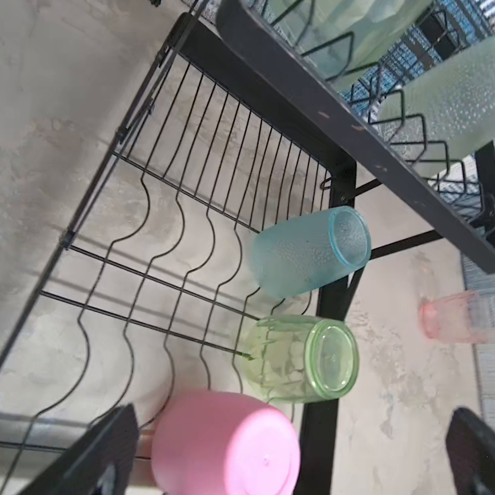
From the camera's view, does the gripper sit left or right of the dish rack at (238, 149)?
1: right
2: left
=> 1
Could you check whether the gripper is right or left of the opaque pink cup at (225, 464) in this image?
1: left
2: right
=> 2
Camera-relative depth: does the opaque pink cup move closer or farther to get to the dish rack at (238, 149)?
1: closer
2: farther
=> 2
Choose down or up: on screen, which way is the dish rack at (238, 149) from the opaque pink cup?
1: down
2: up
=> 2
